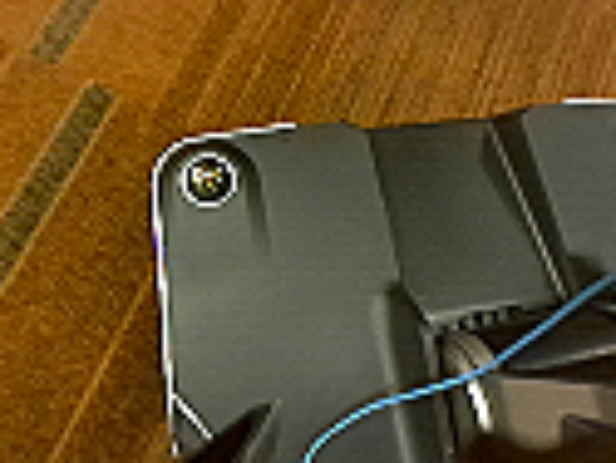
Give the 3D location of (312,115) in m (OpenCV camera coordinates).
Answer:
(0.010, -0.201, 0.777)

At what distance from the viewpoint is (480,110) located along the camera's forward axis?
823mm

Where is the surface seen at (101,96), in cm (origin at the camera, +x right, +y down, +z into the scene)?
(-32.8, -21.6, 73.7)

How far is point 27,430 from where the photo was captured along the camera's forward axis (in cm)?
65.3

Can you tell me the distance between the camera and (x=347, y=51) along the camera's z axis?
0.807 metres

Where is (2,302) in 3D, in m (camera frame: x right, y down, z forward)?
(-0.434, 0.102, 0.670)

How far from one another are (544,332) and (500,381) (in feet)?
0.200

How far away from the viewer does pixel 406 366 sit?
411 millimetres

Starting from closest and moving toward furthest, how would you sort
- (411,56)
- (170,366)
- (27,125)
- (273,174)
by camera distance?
(170,366), (273,174), (27,125), (411,56)

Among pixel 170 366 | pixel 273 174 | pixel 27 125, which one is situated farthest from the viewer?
pixel 27 125

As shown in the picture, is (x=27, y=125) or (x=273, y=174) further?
(x=27, y=125)

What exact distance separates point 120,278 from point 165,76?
1.107ft

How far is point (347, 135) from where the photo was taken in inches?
18.80

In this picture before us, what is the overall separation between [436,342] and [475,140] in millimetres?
260

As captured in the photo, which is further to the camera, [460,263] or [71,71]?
[71,71]

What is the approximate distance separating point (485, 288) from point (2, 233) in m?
0.678

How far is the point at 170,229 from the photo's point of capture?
17.16 inches

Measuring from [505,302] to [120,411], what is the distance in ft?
1.796

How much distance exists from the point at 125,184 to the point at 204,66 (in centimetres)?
23.6

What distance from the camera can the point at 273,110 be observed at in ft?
2.514

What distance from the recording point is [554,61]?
0.865m

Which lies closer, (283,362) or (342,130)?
(283,362)

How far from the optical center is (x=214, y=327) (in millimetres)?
415
